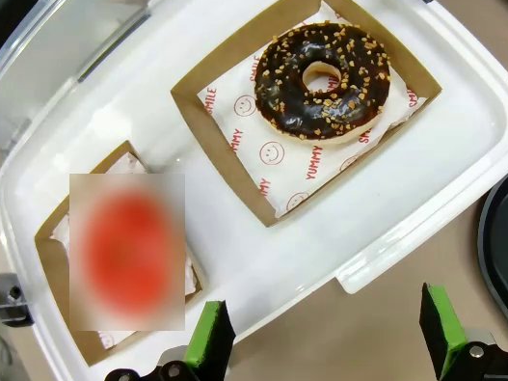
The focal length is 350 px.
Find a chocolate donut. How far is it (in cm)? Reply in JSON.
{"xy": [332, 117], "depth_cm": 20.7}
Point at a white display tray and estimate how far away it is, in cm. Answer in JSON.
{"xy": [354, 231], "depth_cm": 22.8}
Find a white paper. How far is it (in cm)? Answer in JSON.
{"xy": [289, 168], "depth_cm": 24.2}
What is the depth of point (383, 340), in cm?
22.1
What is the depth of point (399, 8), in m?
0.232
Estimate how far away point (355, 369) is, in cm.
22.2
